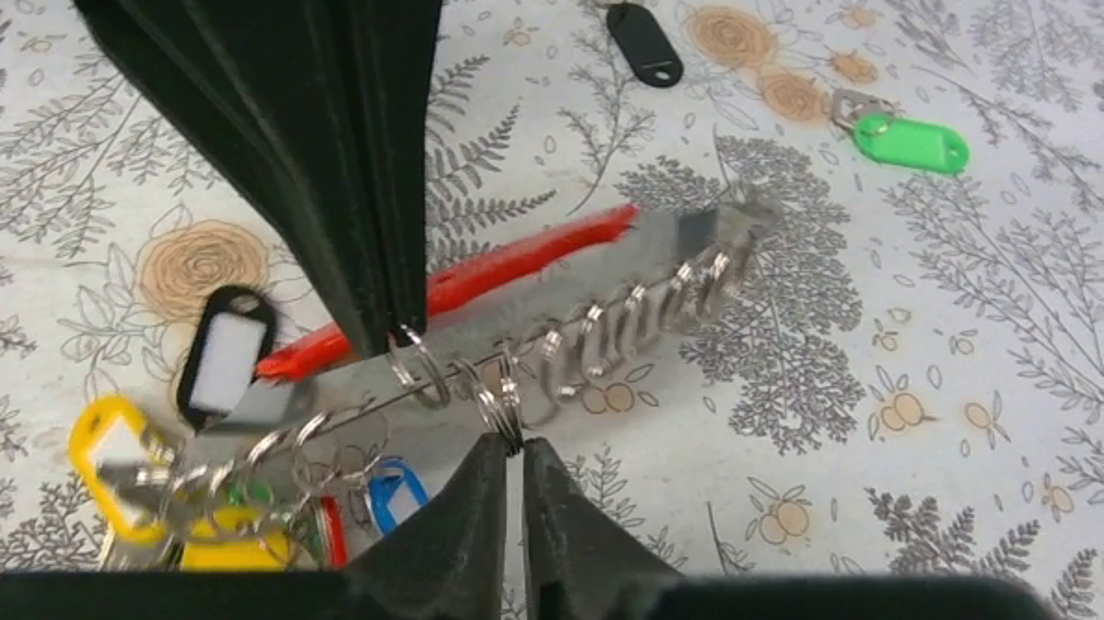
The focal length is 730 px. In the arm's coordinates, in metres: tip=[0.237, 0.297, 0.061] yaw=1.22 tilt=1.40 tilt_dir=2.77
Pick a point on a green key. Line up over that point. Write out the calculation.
Green key: pixel (887, 138)
Spot straight below the gripper: (490, 534)
Gap right in the picture: about 0.154 m
Gap up in the picture: about 0.163 m
Picture right, in the arm's axes = (cos(yaw), sin(yaw)) = (cos(1.22), sin(1.22)) = (0.344, 0.939)
Picture up, in the arm's axes = (-sin(yaw), cos(yaw)) = (-0.939, 0.344)
Move = gap right * picture right + gap up * picture up = 0.154 * (0.344, 0.939) + 0.163 * (-0.939, 0.344) = (-0.100, 0.201) m
Target = tip + move = (0.237, 0.297) + (-0.100, 0.201) = (0.137, 0.498) m
Length of the move = sqrt((-0.100)^2 + 0.201^2) = 0.225 m
Lined up already (within 0.02 m)? 0.225 >= 0.02, so no
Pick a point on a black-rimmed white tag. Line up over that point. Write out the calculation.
Black-rimmed white tag: pixel (240, 323)
Spot straight below the gripper: (490, 534)
Gap right in the picture: about -0.076 m
Gap up in the picture: about 0.060 m
Picture right, in the arm's axes = (cos(yaw), sin(yaw)) = (cos(1.22), sin(1.22)) = (0.344, 0.939)
Picture up, in the arm's axes = (-sin(yaw), cos(yaw)) = (-0.939, 0.344)
Move = gap right * picture right + gap up * picture up = -0.076 * (0.344, 0.939) + 0.060 * (-0.939, 0.344) = (-0.082, -0.051) m
Target = tip + move = (0.237, 0.297) + (-0.082, -0.051) = (0.155, 0.246) m
Length of the move = sqrt((-0.082)^2 + (-0.051)^2) = 0.097 m
Lined up already (within 0.02 m)? 0.097 >= 0.02, so no
